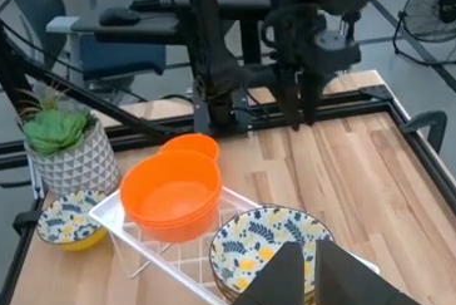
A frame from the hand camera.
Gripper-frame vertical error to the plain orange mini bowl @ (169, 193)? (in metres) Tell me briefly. You'd move 0.135 meters down.
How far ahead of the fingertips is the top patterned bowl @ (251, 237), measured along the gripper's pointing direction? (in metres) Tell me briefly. The top patterned bowl @ (251, 237): 0.290 meters.
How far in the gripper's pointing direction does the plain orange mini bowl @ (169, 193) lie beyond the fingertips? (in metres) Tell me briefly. 0.391 meters in the pointing direction.
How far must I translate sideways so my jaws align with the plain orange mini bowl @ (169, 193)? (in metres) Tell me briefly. 0.141 meters to the left, roughly.
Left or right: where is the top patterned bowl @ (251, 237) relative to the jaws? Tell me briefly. Left, I think.
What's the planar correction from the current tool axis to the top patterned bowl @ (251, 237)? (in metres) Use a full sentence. The gripper should go 0.031 meters to the left and 0.145 meters down.
